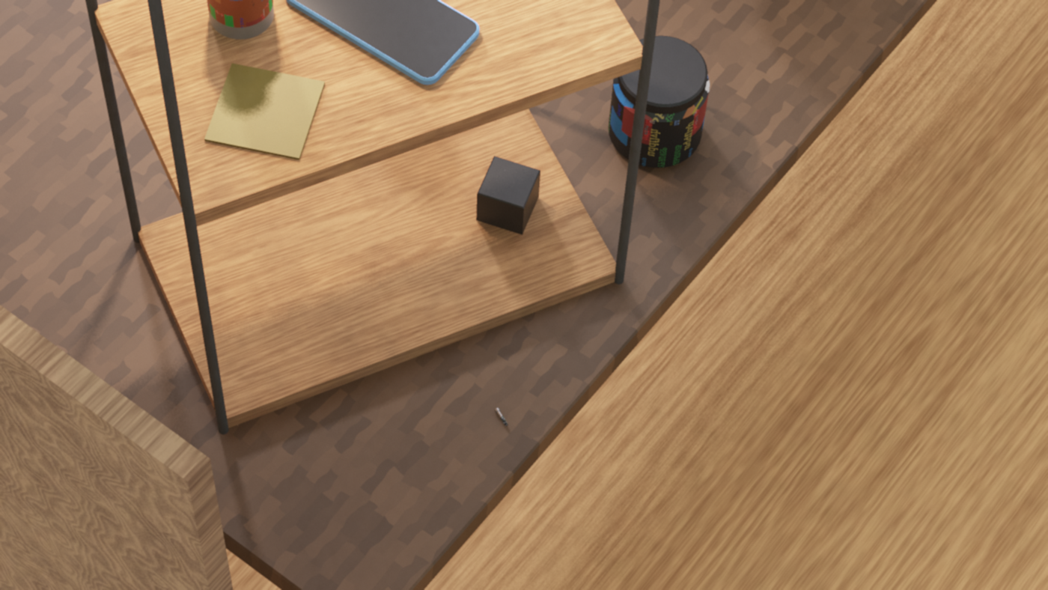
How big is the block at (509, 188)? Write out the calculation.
Actual span ≈ 6.0 cm
Opposite edges: (498, 226), (518, 163)
Span in the image = sqrt((518 - 498)^2 + (226 - 163)^2) = 66 px
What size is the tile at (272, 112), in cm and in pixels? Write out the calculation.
Actual span ≈ 7.5 cm
Opposite edges: (218, 101), (312, 120)
Span in the image = sqrt((312 - 218)^2 + (120 - 101)^2) = 96 px
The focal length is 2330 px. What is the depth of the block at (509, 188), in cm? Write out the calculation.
Distance from the camera = focal length * actual span / span in the image = 2330 * 6.0 / 66 = 211.8 cm
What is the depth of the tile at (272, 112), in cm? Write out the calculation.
Distance from the camera = focal length * actual span / span in the image = 2330 * 7.5 / 96 = 182.0 cm
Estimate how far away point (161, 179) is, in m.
2.171
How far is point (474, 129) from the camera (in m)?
2.192
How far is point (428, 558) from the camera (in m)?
1.976
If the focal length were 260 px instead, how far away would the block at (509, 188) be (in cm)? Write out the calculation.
Distance from the camera = focal length * actual span / span in the image = 260 * 6.0 / 66 = 23.6 cm
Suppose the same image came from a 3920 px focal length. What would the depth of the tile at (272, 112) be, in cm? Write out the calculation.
Distance from the camera = focal length * actual span / span in the image = 3920 * 7.5 / 96 = 306.2 cm
